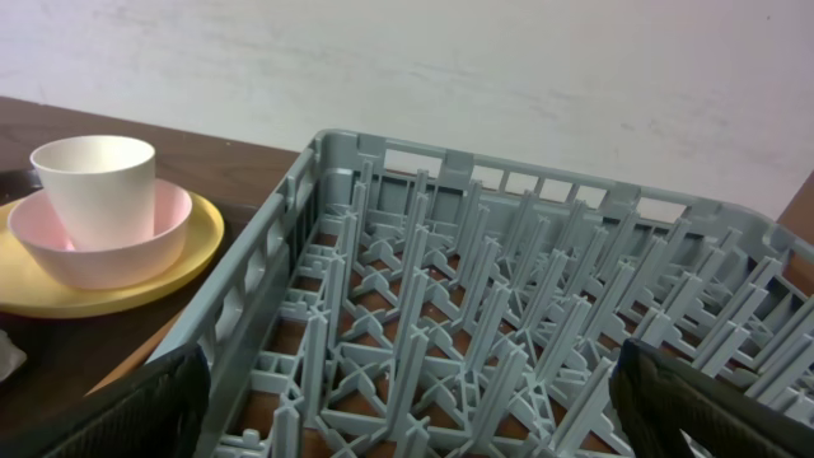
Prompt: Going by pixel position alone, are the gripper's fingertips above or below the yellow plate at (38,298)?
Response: below

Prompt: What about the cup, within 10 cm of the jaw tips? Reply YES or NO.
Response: NO

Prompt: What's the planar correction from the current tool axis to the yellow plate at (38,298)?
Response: 26.5 cm to the left and 9.8 cm down

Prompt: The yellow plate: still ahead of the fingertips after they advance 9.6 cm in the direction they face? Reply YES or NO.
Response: YES

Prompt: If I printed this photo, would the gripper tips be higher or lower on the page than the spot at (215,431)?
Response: higher

